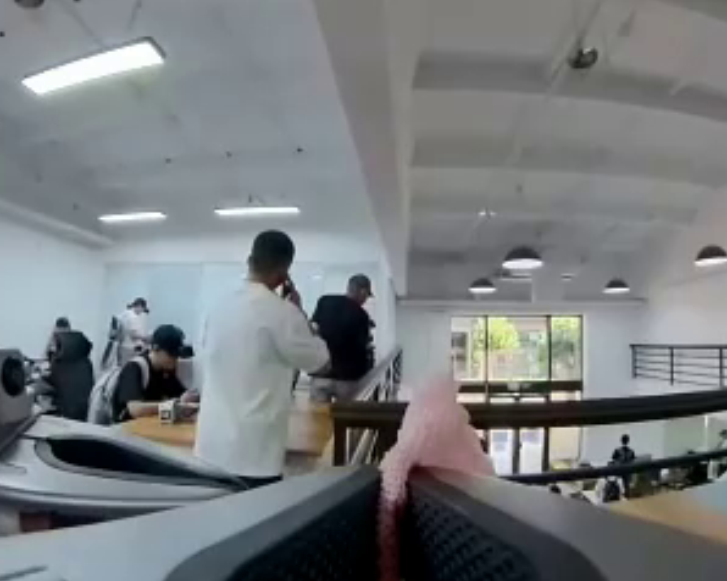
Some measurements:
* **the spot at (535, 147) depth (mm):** 4617
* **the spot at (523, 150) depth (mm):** 4671
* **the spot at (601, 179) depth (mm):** 4965
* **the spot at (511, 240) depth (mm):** 6968
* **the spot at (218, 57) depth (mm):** 3146
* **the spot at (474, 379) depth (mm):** 7152
